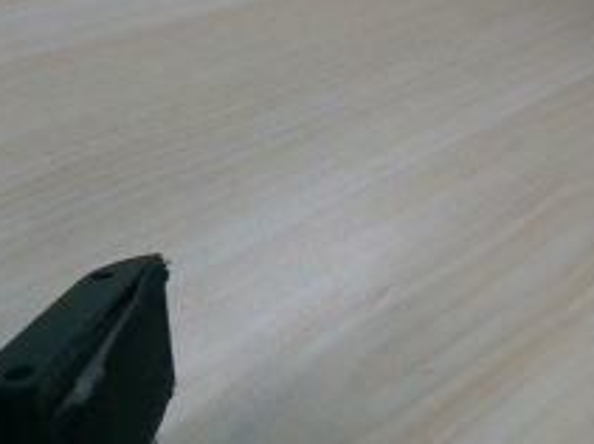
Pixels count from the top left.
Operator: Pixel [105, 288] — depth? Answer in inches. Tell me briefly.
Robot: The camera is separated from pixel [105, 288] by 3.3 in.
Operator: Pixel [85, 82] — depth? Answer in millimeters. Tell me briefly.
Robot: From the lens, pixel [85, 82] is about 177 mm away.
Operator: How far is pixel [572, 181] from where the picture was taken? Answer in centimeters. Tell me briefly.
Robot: The z-distance from the camera to pixel [572, 181] is 20.1 cm.
